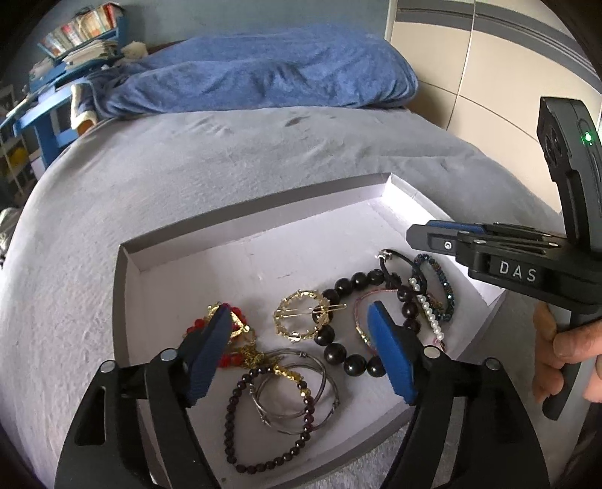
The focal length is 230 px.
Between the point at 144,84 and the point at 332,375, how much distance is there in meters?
0.942

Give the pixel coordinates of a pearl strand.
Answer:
(427, 306)

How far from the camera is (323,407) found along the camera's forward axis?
11.6 cm

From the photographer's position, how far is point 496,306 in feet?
0.445

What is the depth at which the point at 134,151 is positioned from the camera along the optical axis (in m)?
0.362

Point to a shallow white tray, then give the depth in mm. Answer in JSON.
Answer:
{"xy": [233, 225], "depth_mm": 195}

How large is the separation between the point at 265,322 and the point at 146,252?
11.4 cm

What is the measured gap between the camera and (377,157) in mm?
387

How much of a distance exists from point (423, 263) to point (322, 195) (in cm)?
12.1

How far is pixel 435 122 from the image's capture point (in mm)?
1206

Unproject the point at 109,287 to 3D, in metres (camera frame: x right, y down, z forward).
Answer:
(-0.176, 0.035, 0.156)

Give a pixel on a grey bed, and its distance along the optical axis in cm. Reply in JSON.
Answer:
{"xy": [187, 180], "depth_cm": 28.3}

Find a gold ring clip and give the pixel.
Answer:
[303, 314]

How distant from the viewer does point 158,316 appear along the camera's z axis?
14.6 cm

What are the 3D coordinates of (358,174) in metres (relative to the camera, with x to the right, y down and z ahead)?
(0.085, -0.112, 0.329)

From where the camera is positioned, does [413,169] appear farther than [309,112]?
No

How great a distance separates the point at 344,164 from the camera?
1.141 feet

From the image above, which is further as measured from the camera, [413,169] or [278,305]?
[413,169]

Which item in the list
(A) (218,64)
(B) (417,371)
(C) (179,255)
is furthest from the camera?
(A) (218,64)

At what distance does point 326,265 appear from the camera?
196mm

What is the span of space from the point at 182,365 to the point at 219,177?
27.2cm

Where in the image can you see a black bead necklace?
(335, 331)
